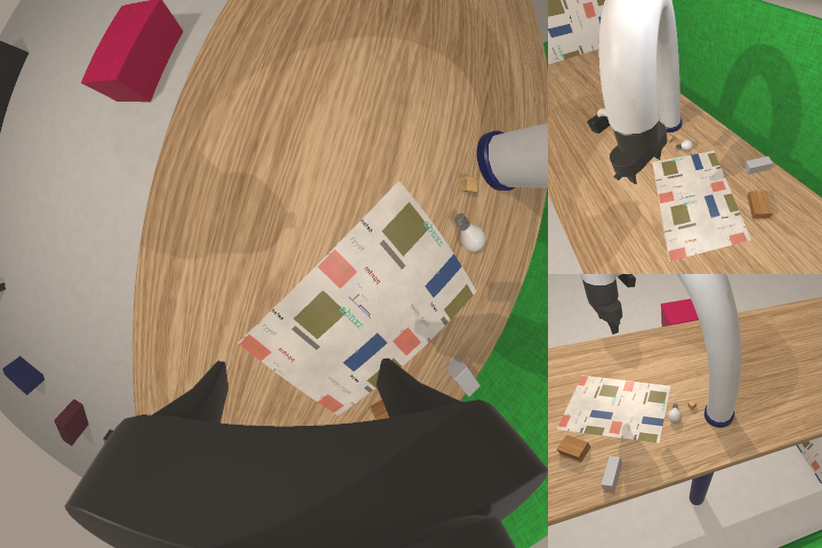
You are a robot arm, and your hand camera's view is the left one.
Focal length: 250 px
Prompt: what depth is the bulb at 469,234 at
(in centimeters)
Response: 24.7 cm.

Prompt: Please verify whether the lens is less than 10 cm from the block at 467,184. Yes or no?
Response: No.

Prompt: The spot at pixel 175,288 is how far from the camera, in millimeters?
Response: 318 mm.

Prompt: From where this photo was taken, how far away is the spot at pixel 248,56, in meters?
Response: 0.234 m.

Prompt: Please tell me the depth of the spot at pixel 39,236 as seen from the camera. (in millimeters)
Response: 1245 mm.

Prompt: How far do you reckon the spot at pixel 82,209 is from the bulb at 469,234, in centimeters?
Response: 171.8 cm.

